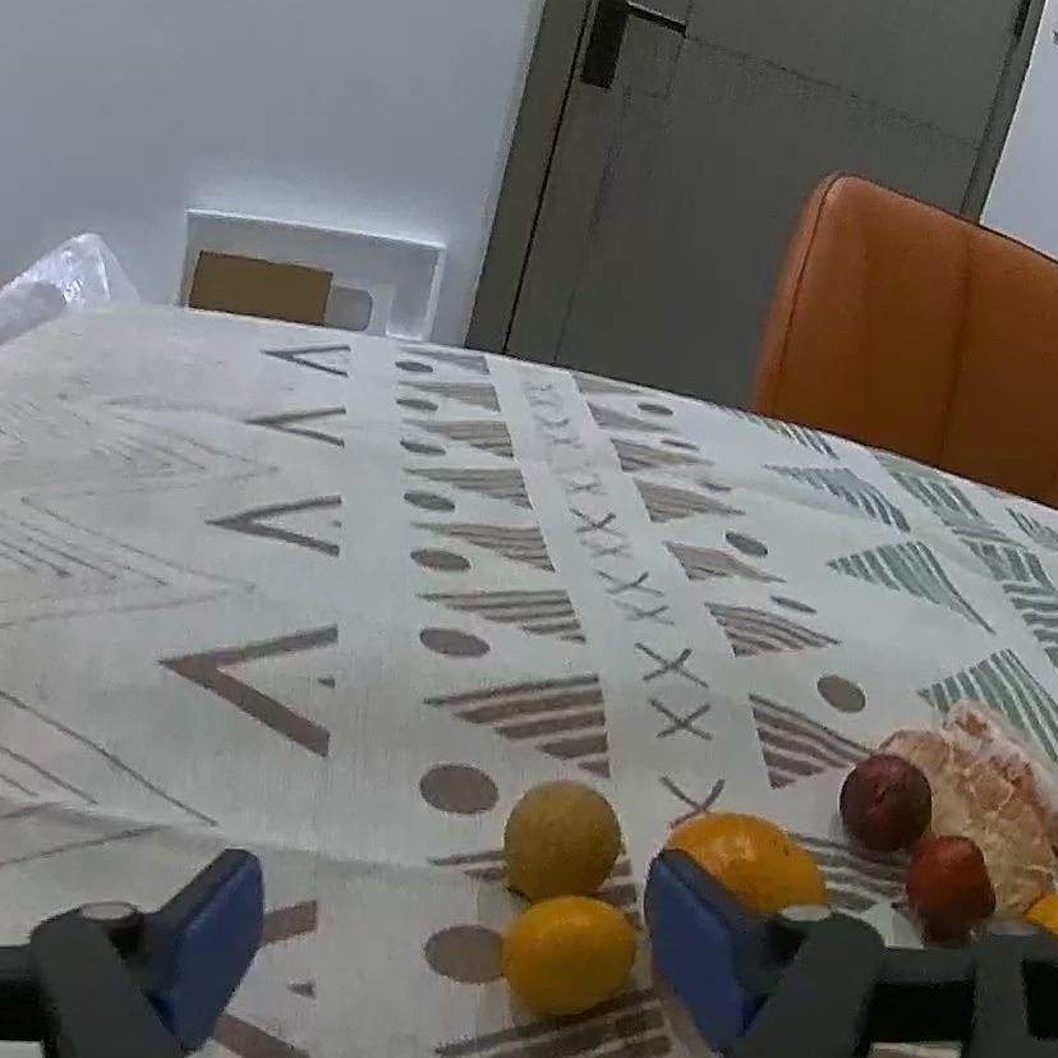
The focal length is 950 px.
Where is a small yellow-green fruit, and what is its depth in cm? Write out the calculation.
Location: (559, 829)
Edge pixels: (503, 843), (620, 835)
Span in the image = sqrt((620 - 503)^2 + (843 - 835)^2) = 117 px
Physical span: about 2.5 cm
Distance from the camera = focal length * physical span / span in the image = 950 * 2.5 / 117 = 20.3 cm
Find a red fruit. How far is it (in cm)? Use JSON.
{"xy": [950, 887], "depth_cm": 20.7}
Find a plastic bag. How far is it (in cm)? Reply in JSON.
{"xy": [76, 276], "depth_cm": 139.6}
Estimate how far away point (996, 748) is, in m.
0.258
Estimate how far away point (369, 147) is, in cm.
148.9
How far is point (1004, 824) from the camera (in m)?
0.229
